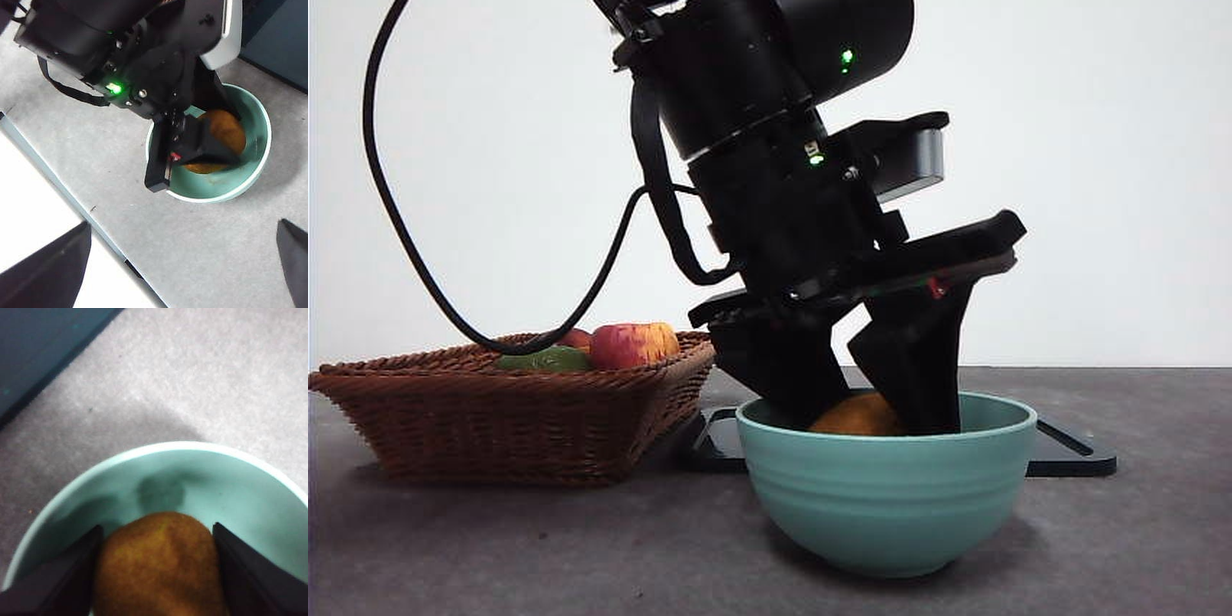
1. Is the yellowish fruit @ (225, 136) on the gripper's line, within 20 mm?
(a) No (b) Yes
(a)
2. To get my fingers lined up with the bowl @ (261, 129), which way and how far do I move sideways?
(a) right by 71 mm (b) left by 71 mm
(a)
